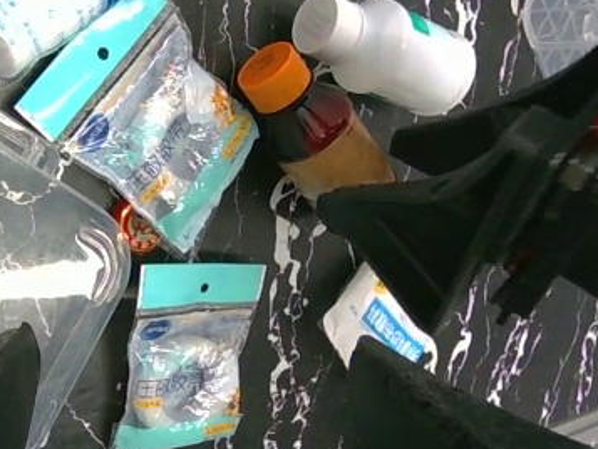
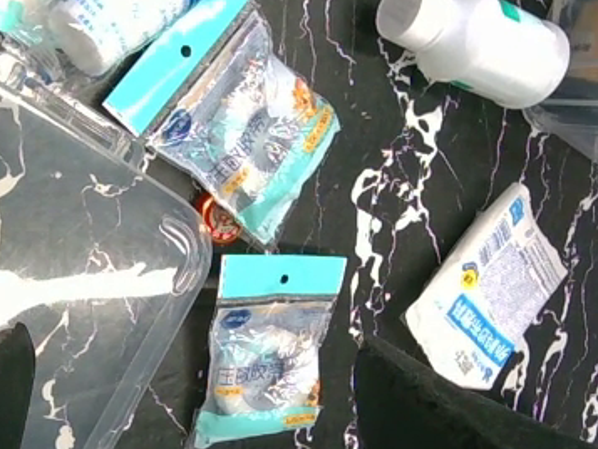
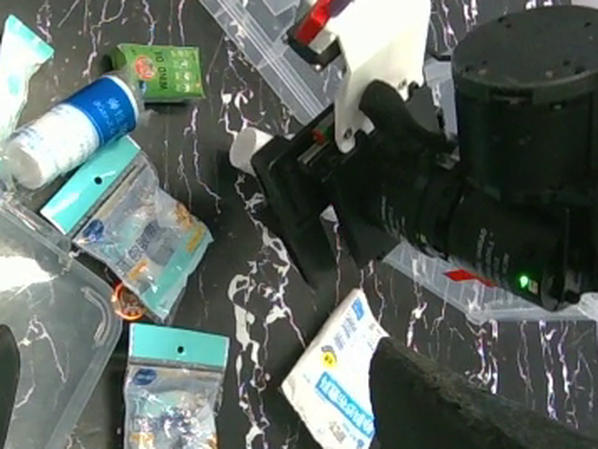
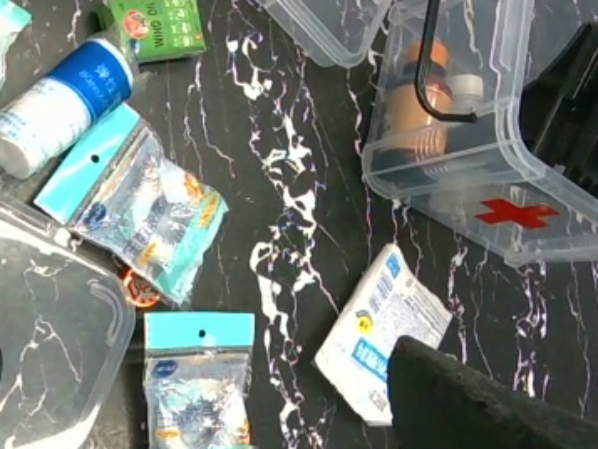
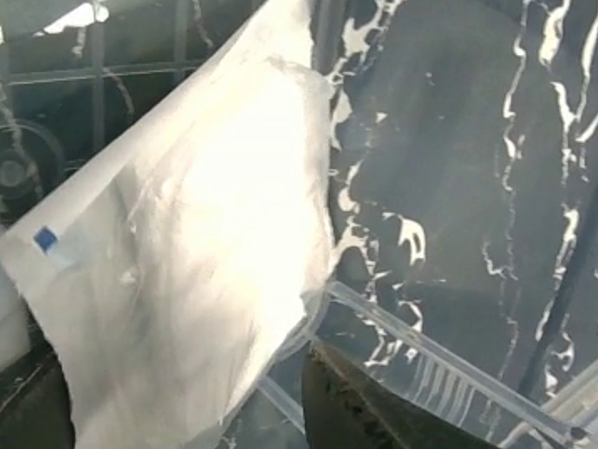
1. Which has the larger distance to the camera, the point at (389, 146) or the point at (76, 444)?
point at (389, 146)
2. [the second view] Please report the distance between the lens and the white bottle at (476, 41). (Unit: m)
0.320
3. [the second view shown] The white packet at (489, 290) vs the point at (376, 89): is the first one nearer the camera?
no
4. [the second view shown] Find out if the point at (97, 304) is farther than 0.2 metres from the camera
yes
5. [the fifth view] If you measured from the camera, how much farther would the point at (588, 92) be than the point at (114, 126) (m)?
0.137
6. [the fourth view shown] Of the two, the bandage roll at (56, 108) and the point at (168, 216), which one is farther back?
point at (168, 216)
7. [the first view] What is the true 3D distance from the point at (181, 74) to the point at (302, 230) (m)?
0.118
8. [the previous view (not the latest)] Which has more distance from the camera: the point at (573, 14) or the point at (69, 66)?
point at (573, 14)
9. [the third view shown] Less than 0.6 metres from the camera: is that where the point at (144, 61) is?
yes
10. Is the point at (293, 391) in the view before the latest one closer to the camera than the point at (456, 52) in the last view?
no
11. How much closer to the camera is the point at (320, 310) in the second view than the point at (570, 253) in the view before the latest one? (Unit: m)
0.186
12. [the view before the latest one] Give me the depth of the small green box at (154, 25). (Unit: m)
0.360
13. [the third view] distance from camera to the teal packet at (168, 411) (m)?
0.378
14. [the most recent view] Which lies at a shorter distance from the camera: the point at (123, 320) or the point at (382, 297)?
point at (123, 320)
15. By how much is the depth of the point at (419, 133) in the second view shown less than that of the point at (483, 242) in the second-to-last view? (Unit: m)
0.185
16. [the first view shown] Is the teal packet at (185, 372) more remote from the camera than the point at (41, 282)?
yes
